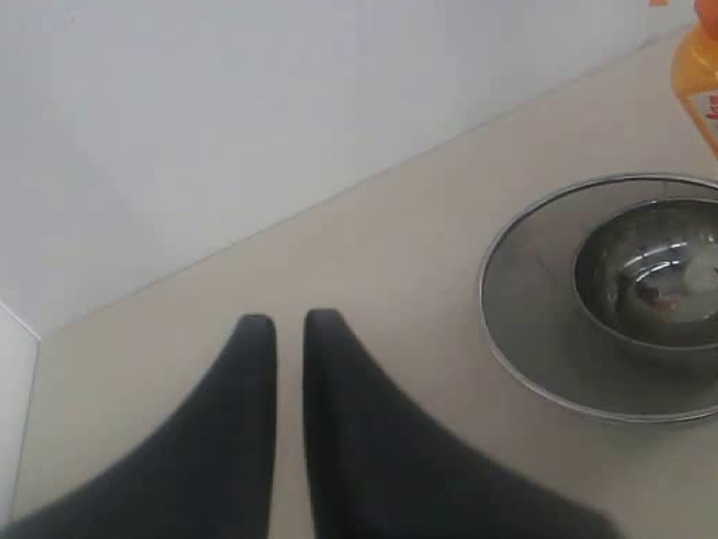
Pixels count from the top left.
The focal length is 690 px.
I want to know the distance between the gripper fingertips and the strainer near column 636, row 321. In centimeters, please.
Around 44.6cm.
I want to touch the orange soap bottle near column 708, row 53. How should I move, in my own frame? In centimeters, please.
Right 25.4cm, up 0.9cm, forward 32.4cm.
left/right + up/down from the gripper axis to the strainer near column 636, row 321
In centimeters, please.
Right 24.5cm, down 17.8cm.
